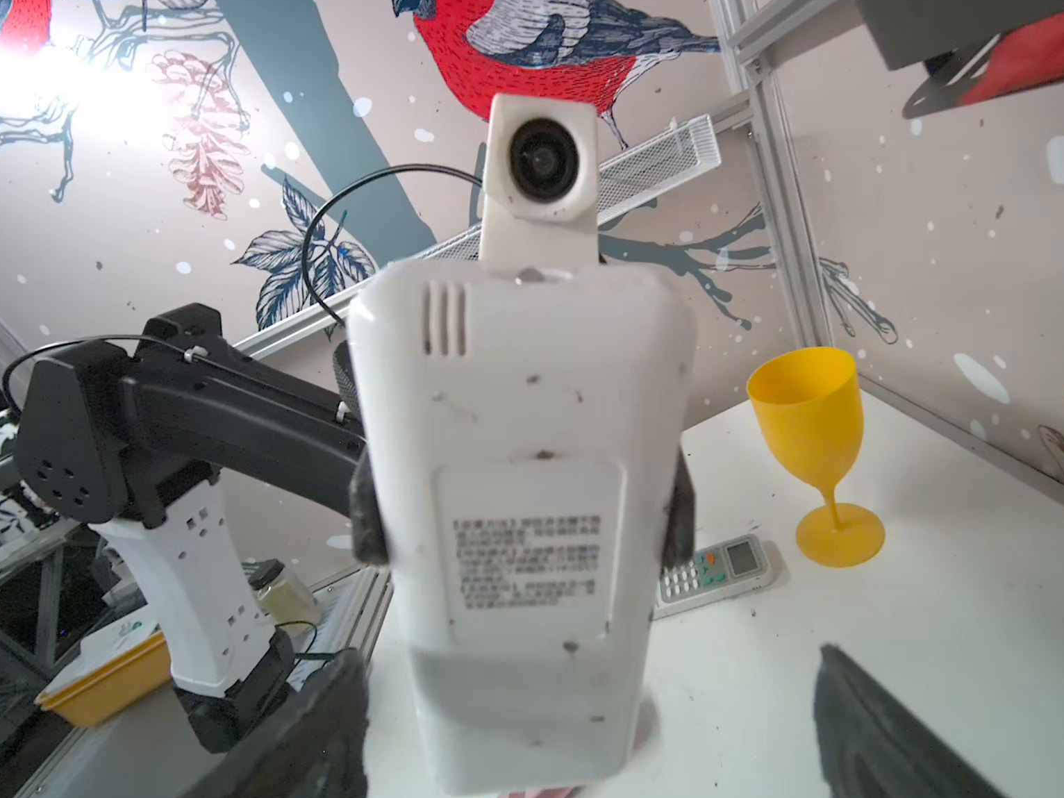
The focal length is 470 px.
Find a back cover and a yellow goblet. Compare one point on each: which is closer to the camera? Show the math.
Back cover: at (531, 551), depth ≈ 8.1 cm
Yellow goblet: at (805, 421), depth ≈ 35.0 cm
Comparison: 8.1 < 35.0
Closer to the camera: back cover
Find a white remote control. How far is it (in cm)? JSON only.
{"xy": [519, 428], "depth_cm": 7.0}
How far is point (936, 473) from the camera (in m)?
0.451
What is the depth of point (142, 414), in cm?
26.8
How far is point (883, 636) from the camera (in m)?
0.352
